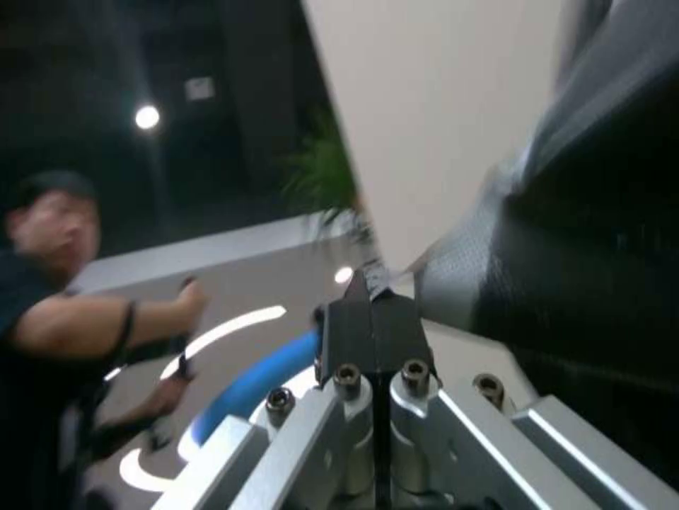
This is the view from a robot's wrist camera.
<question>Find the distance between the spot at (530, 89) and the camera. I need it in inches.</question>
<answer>12.3</answer>
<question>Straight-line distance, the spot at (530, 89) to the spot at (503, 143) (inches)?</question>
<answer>2.2</answer>
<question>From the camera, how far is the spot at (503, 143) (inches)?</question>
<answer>14.3</answer>
